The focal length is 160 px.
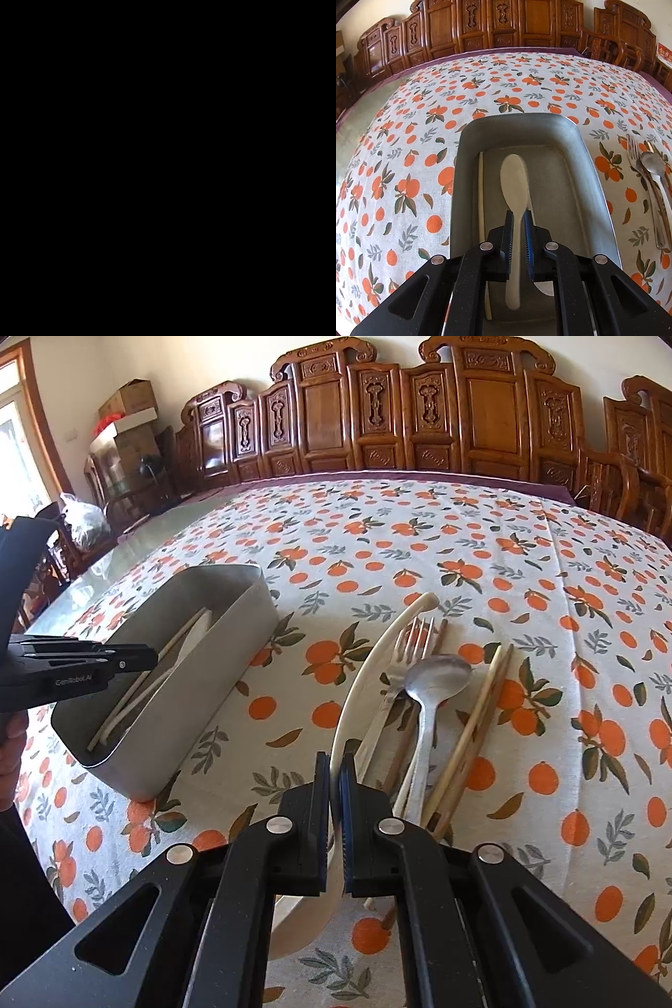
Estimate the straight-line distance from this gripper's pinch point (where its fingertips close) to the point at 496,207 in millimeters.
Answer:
42

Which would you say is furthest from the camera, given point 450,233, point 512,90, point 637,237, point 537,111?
point 512,90

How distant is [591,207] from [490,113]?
0.21 meters

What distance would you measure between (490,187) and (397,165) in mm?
164

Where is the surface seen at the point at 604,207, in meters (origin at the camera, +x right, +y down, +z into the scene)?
(0.078, 0.030, 0.103)

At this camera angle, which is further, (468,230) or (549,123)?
(549,123)

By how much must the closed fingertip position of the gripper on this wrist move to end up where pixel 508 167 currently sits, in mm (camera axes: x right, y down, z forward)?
(-8, -42, 27)

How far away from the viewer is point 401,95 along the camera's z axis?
1.209 feet

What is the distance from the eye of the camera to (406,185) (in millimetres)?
191

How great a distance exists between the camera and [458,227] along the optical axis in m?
0.12

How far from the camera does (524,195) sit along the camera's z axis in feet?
0.46

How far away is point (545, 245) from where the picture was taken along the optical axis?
0.250ft

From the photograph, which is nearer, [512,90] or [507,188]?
[507,188]

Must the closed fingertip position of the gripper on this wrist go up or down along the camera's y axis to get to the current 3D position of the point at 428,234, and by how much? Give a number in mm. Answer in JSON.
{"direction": "down", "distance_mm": 32}

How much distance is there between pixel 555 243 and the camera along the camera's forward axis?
76 mm

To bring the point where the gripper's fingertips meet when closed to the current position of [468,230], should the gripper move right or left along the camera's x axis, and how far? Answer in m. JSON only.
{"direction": "left", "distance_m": 0.045}

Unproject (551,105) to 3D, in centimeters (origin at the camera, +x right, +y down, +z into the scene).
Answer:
(8.2, -11.2, 26.0)

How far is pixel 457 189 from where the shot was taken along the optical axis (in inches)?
5.02

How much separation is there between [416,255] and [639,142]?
1.229 feet

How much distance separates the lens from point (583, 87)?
0.31 meters

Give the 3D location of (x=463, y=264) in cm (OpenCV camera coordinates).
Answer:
(-2.0, 4.4, 6.3)

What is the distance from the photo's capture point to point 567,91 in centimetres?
28.9

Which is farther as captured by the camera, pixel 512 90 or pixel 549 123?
pixel 512 90

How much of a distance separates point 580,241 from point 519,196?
80 millimetres

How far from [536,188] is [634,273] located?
0.16m

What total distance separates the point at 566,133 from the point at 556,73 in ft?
0.92

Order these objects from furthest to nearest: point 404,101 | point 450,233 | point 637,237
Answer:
1. point 404,101
2. point 637,237
3. point 450,233
